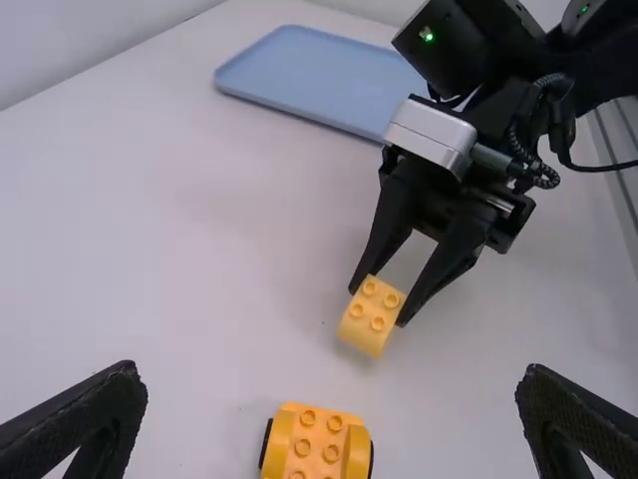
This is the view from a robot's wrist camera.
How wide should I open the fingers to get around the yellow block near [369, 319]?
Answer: 1.2 in
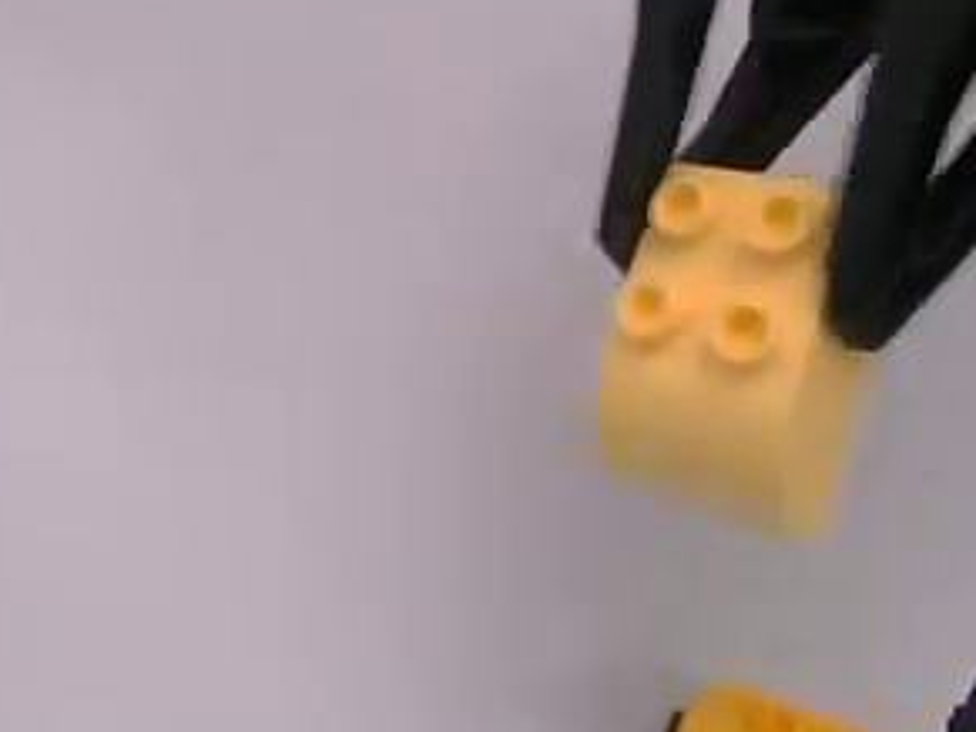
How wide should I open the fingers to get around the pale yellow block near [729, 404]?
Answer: 1.4 in
